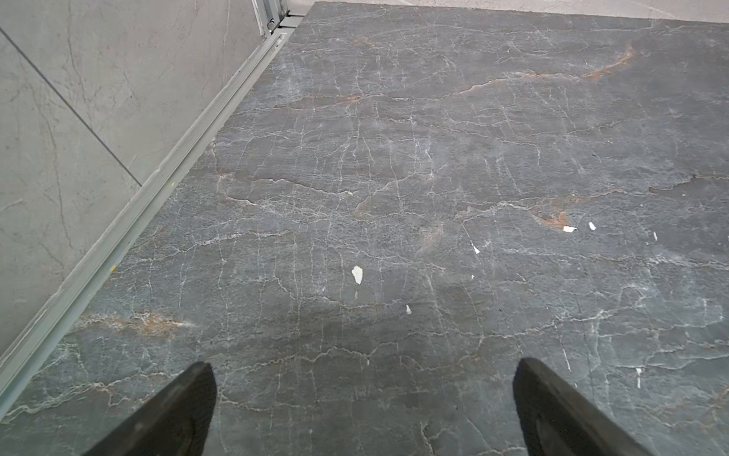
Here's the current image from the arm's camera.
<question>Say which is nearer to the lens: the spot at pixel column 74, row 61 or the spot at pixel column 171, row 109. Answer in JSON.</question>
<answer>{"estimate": "spot at pixel column 74, row 61"}</answer>
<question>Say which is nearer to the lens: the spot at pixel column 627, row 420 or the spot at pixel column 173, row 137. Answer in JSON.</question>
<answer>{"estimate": "spot at pixel column 627, row 420"}</answer>
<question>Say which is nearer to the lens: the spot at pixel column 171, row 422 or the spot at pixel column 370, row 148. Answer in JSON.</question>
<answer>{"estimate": "spot at pixel column 171, row 422"}</answer>
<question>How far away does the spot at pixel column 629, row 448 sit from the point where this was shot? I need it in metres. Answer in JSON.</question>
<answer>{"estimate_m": 0.064}</answer>
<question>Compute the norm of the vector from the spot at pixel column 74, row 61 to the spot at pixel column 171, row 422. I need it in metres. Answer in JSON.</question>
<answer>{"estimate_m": 0.270}</answer>
